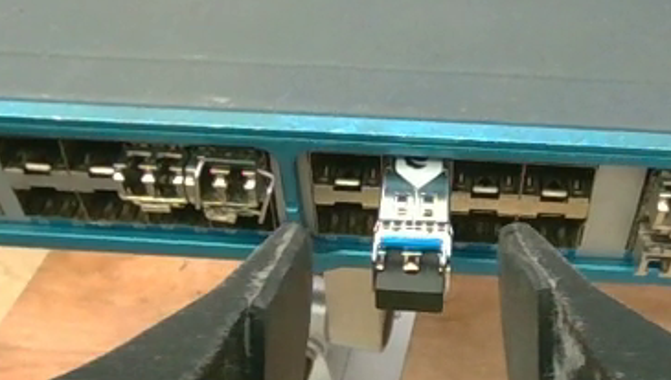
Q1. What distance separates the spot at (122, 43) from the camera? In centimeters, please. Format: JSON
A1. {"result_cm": 18}

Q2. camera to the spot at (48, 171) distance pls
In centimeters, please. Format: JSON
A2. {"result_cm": 17}

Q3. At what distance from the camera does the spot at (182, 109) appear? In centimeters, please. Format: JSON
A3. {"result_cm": 16}

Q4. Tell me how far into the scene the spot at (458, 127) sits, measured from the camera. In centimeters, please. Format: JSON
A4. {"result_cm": 15}

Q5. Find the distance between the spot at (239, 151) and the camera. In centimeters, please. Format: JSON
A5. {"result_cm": 16}

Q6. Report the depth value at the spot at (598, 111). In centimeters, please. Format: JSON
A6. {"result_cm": 15}

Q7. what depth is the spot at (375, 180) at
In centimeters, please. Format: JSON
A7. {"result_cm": 16}

